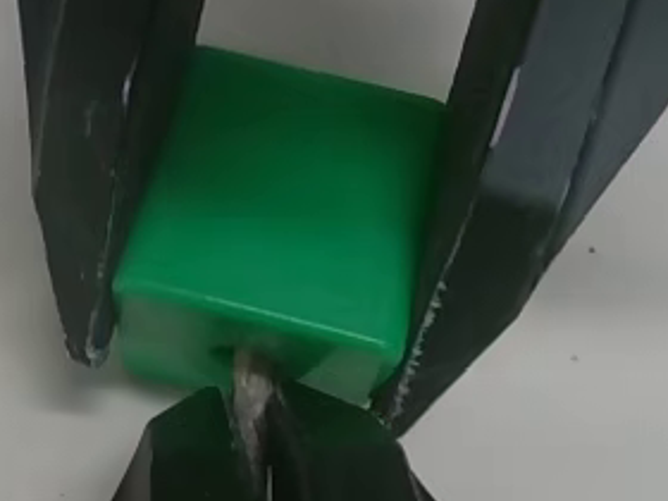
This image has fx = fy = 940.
Operator: Please tell me the depth of point <266, 404> as seen from the camera. [meters] A rough figure will do.
Robot: 0.09 m
Operator: How long would a straight line from point <203, 280> to point <537, 27> be? [meters] A rough figure will do.
Robot: 0.03 m
Operator: How far is point <203, 280> from me, looking through this camera? [meters] A rough figure will do.
Robot: 0.09 m
Operator: What's the depth of point <435, 230> in this frame? [meters] A rough figure will do.
Robot: 0.09 m
Operator: Which object, point <39, 423> or point <537, 27>, has more distance to the camera?
Robot: point <39, 423>
Operator: Depth-wise, point <337, 468> or point <5, 473>: which comes first?
Robot: point <337, 468>
